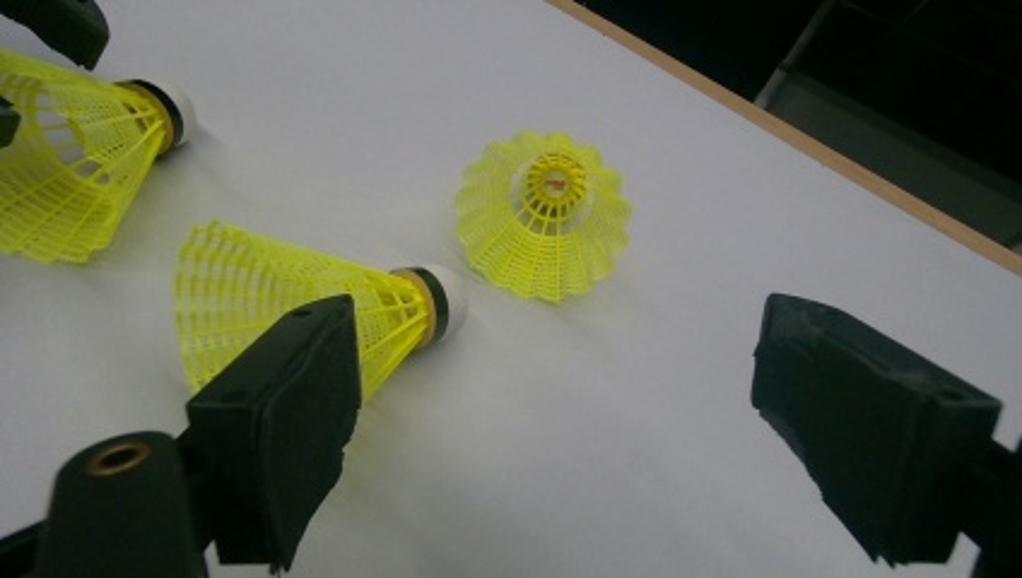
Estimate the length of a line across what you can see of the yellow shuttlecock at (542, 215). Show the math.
True size ≈ 6.2 cm
Endpoints: (464, 179), (617, 250)
Size in the image = sqrt((617 - 464)^2 + (250 - 179)^2) = 169 px
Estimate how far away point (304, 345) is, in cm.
7.5
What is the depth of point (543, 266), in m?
0.217
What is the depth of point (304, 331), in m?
0.078
